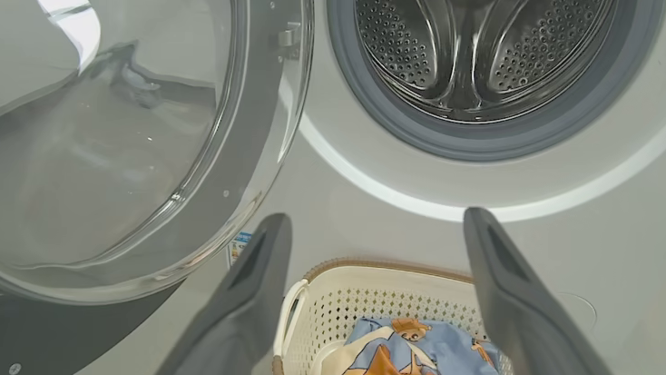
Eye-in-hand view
range to the surface at (328,241)	60 cm.
the surface at (337,318) distance from lens	62 cm.
closer one (the surface at (574,239), the surface at (663,110))	The surface at (663,110).
the surface at (340,63) or the surface at (658,320) farther away	The surface at (658,320).
the surface at (602,279) distance from lens	54 cm.
the surface at (602,279) → the surface at (337,318) length	35 cm.
